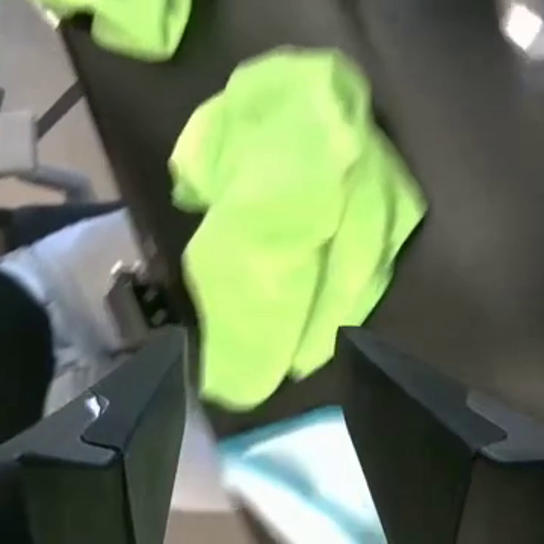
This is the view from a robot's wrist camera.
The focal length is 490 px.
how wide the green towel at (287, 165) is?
14.3 cm

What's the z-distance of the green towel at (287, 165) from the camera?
25.6 cm

